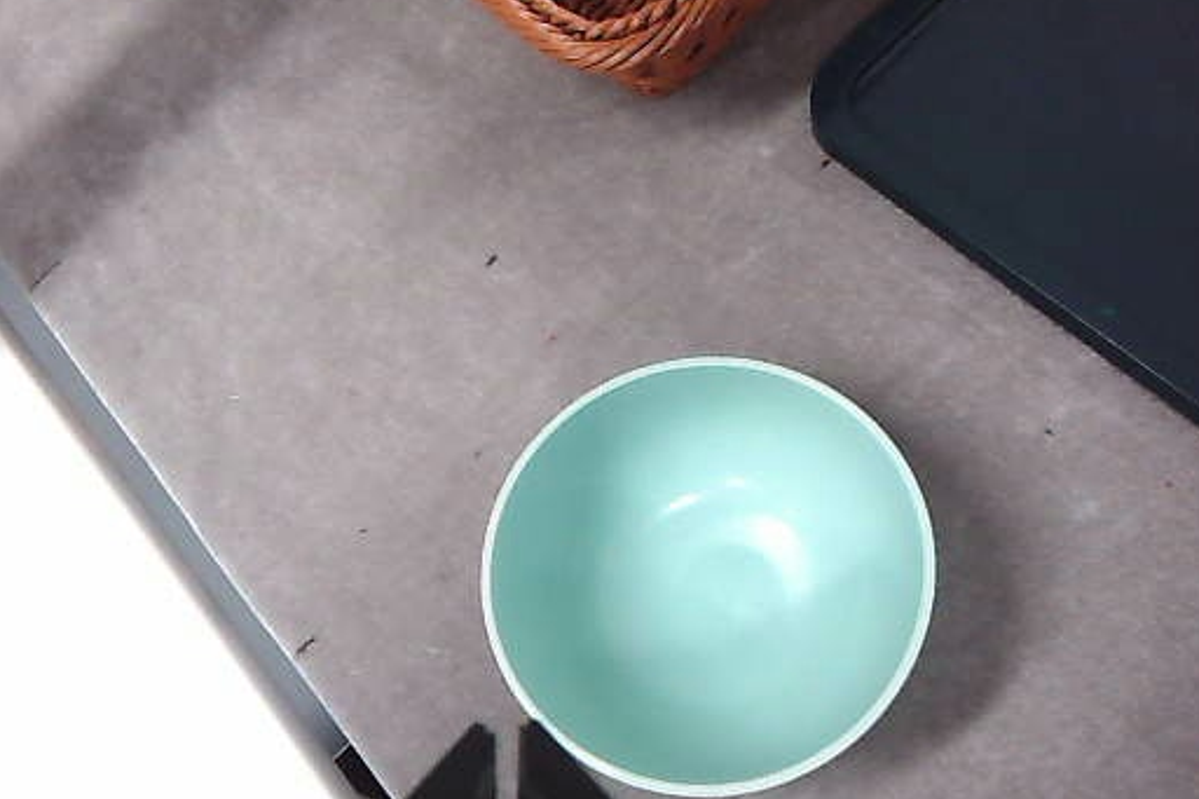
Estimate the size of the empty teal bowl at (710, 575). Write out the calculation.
Real size ≈ 11.6 cm
Edges: (481, 577), (935, 577)
Size in the image = 935 - 481 = 454 px
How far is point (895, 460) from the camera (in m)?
0.27
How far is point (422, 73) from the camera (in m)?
0.43
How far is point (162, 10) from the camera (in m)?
0.49
